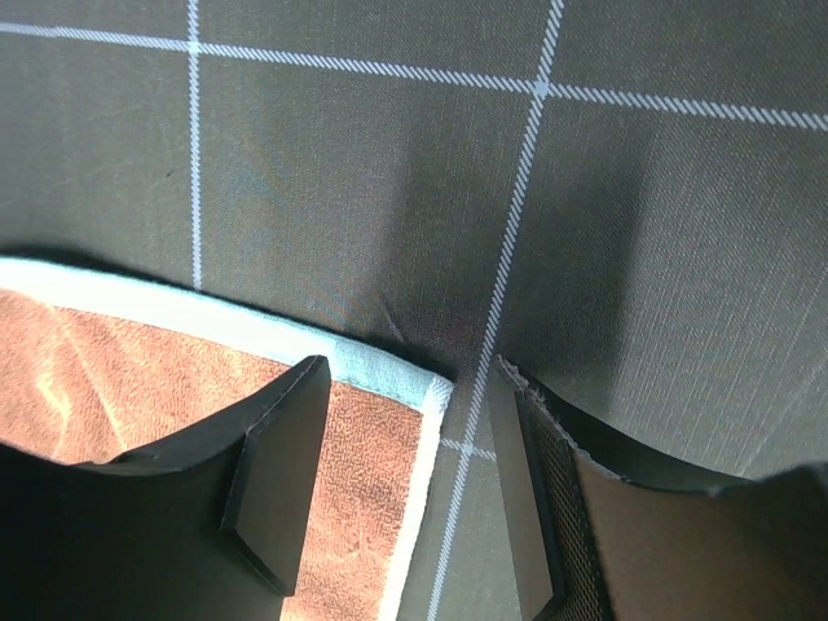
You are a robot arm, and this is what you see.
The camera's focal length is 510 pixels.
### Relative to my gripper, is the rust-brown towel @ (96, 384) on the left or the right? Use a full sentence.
To line up with the rust-brown towel @ (96, 384), the gripper must shift left.

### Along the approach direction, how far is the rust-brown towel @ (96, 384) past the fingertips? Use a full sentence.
The rust-brown towel @ (96, 384) lies ahead of the gripper tips, along the gripper axis, by 0.020 m.

